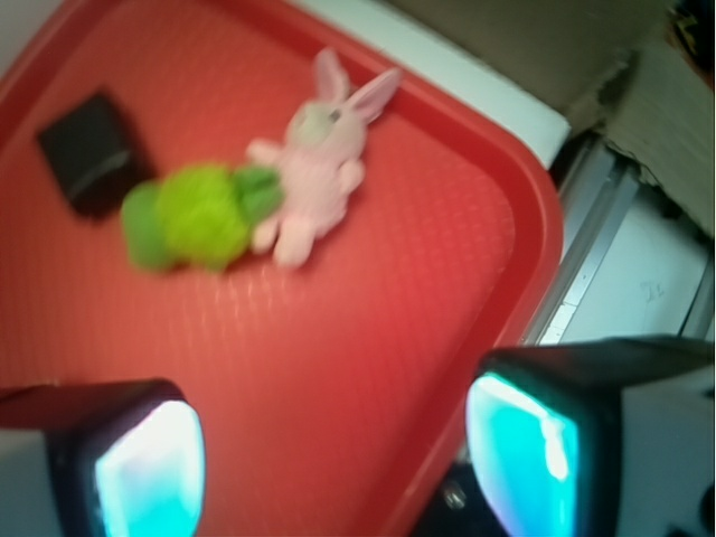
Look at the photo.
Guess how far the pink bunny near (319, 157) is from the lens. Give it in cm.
15.5
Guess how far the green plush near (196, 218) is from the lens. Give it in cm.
14.3
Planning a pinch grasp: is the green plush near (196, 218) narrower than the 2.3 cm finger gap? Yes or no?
no
